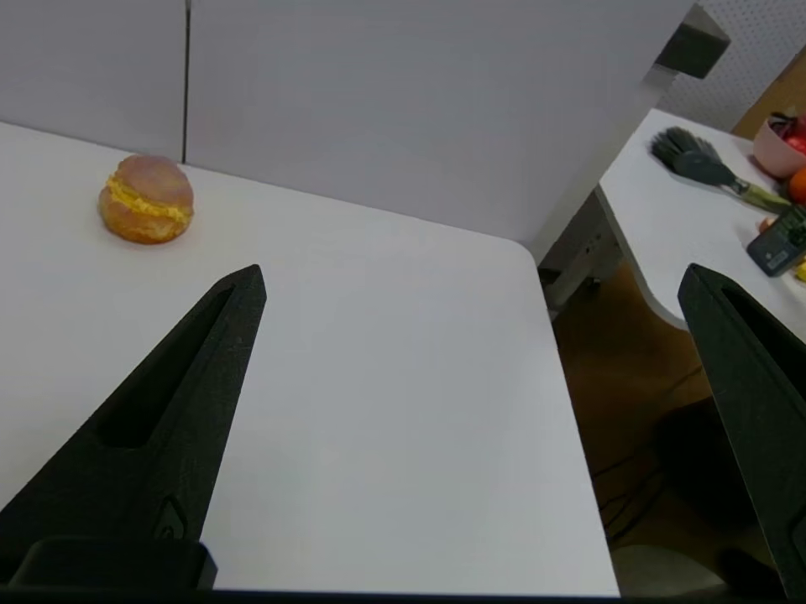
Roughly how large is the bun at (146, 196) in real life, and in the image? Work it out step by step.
Actual size ≈ 7.4 cm
Edge pixels: (146, 155), (146, 243)
Apparent size = 243 - 155 = 88 px
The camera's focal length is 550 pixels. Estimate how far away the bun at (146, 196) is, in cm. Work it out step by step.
Distance = focal length × actual size / apparent size = 550 × 7.4 / 88 = 46.2 cm
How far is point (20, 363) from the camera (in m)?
0.376
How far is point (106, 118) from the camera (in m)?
0.509
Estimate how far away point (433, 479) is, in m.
0.430
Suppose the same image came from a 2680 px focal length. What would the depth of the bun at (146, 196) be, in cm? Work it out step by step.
Distance = focal length × actual size / apparent size = 2680 × 7.4 / 88 = 225.4 cm
